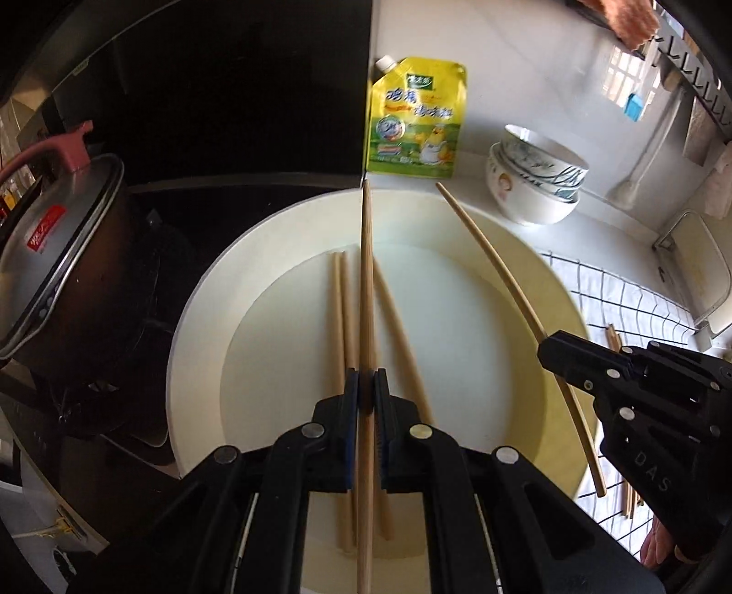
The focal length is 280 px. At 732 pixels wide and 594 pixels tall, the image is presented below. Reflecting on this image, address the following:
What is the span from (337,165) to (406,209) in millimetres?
155

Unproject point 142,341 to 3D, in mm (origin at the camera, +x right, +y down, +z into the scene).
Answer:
(-191, 30, 183)

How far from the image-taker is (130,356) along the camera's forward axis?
0.170m

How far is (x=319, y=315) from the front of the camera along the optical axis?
217 millimetres

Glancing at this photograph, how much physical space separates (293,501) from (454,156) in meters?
0.409

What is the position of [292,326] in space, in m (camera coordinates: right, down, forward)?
(-0.057, 0.015, 0.212)

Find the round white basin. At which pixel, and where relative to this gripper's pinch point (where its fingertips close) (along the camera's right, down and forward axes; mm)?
(192, 347), offset (-111, -8, 24)

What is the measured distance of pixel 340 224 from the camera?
0.230m

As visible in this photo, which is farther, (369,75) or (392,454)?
(369,75)

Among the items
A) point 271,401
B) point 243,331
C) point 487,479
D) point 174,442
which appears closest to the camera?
point 487,479

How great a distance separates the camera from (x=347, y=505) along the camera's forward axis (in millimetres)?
147

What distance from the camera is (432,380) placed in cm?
19.8

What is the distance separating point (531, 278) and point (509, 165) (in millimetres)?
156

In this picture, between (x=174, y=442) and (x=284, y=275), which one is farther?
(x=284, y=275)

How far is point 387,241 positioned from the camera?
25.2 cm

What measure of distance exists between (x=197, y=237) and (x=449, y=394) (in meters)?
0.319

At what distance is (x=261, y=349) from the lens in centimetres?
20.1

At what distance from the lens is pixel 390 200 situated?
0.722 feet
